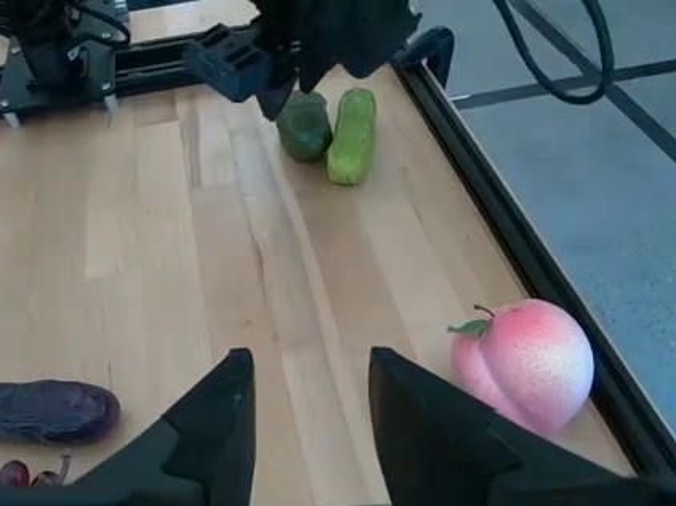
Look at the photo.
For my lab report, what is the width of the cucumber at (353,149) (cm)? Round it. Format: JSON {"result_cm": 4}
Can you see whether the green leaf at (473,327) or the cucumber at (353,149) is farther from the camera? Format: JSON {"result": "cucumber"}
